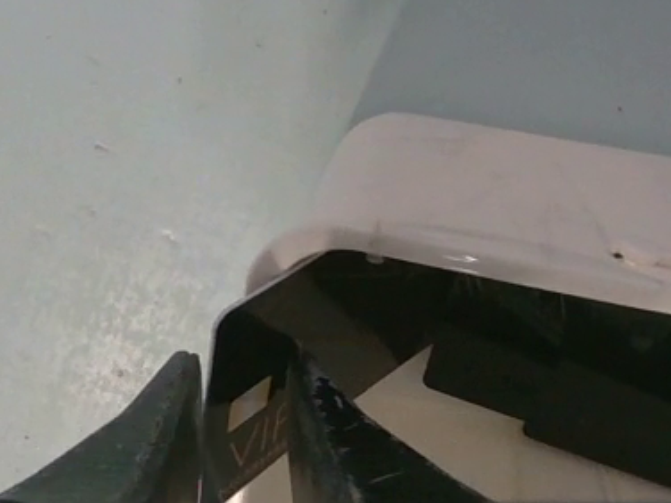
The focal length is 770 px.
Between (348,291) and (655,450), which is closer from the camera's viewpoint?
(348,291)

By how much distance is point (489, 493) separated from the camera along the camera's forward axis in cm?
19.6

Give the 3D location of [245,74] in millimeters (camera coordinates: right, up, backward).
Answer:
(-20, 39, -170)

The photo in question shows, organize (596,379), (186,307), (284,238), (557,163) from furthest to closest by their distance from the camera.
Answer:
(186,307) → (596,379) → (557,163) → (284,238)

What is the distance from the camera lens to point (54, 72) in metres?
0.174

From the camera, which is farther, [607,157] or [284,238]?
[607,157]

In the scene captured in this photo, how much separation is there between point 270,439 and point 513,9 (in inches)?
3.87

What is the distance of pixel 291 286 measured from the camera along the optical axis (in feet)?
0.407

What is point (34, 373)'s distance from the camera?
232 mm

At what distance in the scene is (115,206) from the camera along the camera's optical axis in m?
0.193

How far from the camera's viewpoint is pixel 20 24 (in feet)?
0.552

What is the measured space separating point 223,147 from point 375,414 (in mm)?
79

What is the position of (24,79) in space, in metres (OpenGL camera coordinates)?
(-0.074, 0.041, -0.176)

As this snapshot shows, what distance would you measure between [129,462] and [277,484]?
0.087 metres

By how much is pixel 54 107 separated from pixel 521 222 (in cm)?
11.3

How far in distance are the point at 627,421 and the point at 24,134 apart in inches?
6.44

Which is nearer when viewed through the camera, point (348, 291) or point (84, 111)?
point (348, 291)

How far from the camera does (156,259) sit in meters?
0.202

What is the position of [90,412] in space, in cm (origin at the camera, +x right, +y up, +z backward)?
(-8.0, -5.2, -24.0)

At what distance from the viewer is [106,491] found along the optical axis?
7.9 cm

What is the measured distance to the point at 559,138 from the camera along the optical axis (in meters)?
0.172

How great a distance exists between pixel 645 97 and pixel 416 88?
0.151 ft

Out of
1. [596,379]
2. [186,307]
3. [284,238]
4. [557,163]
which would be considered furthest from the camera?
[186,307]
